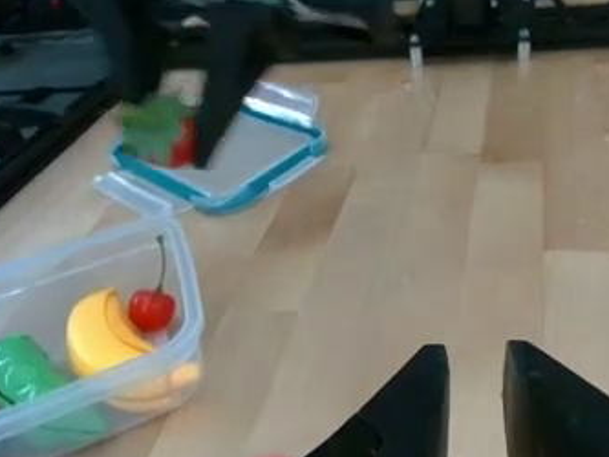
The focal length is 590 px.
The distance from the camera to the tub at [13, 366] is 32.5 cm.
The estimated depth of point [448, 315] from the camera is 32.2 cm.
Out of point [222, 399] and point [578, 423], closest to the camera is point [578, 423].
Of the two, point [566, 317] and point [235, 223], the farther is point [235, 223].
